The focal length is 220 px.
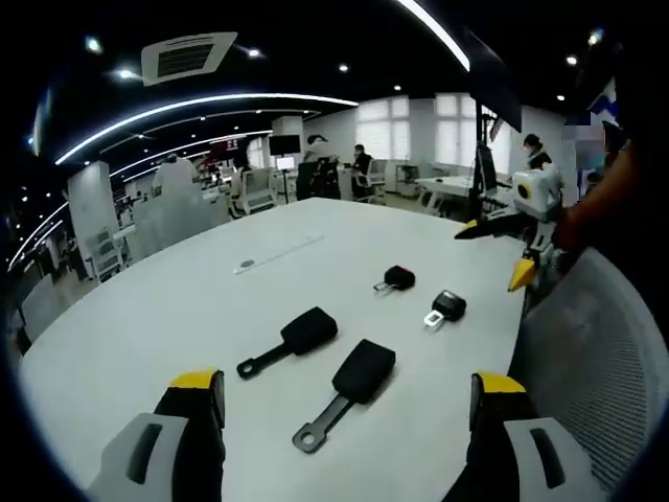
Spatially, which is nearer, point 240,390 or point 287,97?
point 240,390

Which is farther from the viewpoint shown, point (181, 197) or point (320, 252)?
point (181, 197)

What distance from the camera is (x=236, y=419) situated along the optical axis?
7.65 inches

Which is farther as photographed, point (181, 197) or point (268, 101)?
point (268, 101)

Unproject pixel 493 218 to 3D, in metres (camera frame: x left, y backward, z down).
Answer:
(-0.244, -0.302, -0.084)

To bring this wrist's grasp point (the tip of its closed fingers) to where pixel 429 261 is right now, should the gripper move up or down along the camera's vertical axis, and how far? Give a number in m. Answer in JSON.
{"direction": "up", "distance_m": 0.074}

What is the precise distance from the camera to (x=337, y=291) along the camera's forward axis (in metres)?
0.426

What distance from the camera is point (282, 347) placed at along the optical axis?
0.961 ft

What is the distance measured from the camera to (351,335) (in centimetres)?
32.3

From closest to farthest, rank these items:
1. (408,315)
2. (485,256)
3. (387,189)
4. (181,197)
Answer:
(408,315) < (485,256) < (181,197) < (387,189)

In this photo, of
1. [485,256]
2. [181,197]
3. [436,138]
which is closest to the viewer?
[485,256]

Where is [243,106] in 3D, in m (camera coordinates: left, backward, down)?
(2.522, -3.890, -3.957)

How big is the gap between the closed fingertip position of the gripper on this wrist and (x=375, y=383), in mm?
130

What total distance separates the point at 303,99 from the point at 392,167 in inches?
119.61

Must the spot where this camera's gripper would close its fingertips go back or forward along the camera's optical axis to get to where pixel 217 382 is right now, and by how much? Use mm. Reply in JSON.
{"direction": "back", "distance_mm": 32}

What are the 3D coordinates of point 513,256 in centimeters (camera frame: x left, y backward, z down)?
(-48.0, -50.4, -3.4)

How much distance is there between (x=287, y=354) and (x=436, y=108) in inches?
200.13

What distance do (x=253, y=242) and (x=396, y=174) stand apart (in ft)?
15.050

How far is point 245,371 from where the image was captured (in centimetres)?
25.5

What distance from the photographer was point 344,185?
405.9cm

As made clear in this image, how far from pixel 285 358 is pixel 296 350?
2.3cm

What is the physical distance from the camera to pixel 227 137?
509.0 centimetres

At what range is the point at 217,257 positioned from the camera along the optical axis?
618 millimetres

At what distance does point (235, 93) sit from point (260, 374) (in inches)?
202.94

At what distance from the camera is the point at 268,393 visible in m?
0.233

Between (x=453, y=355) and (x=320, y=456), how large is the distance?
0.214 m

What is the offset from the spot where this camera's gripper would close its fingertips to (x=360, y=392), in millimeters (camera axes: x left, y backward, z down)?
(-11, -97, 75)
